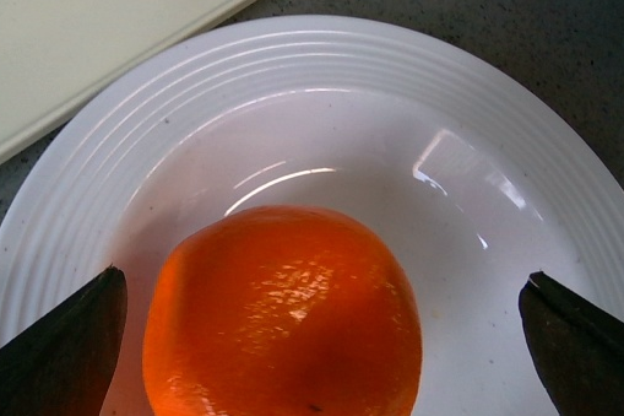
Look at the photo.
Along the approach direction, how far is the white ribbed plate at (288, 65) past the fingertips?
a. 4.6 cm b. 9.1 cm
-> b. 9.1 cm
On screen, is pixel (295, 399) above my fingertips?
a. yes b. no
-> b. no
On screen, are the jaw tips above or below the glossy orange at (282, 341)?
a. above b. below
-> a. above
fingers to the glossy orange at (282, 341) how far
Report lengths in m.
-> 0.014 m.
